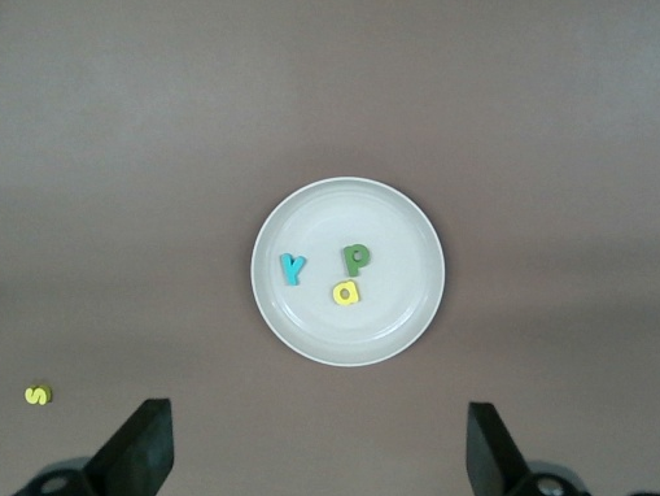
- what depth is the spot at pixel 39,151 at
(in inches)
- I'd estimate 21.5 in.
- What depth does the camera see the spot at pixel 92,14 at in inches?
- The spot at pixel 92,14 sits about 20.3 in away.
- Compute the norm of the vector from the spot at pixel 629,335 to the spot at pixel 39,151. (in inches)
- Somewhere around 26.0 in.
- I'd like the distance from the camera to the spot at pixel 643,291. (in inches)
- The spot at pixel 643,291 sits about 20.0 in away.
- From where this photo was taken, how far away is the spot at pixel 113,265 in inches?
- That's 22.1 in.
